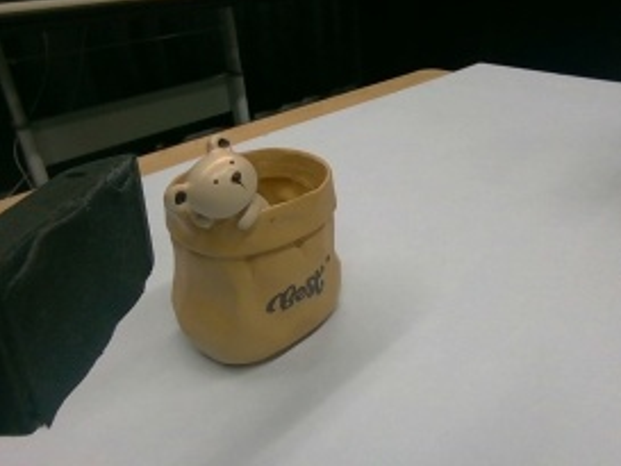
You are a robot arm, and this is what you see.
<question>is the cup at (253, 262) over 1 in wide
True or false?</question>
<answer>True.</answer>
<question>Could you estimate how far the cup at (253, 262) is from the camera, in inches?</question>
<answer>8.2 in.</answer>
